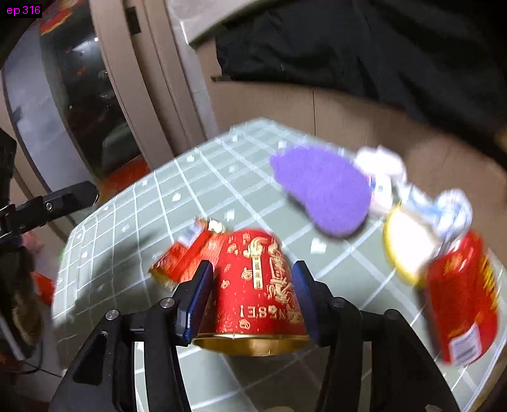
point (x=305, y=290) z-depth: 3.4 in
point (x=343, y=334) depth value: 2.2 in
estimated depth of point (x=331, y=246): 6.9 in
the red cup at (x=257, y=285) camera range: 4.0 in
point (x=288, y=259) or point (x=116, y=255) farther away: point (x=116, y=255)
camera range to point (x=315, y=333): 2.5 in
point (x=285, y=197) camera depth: 9.1 in
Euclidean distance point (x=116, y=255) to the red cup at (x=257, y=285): 8.7 in
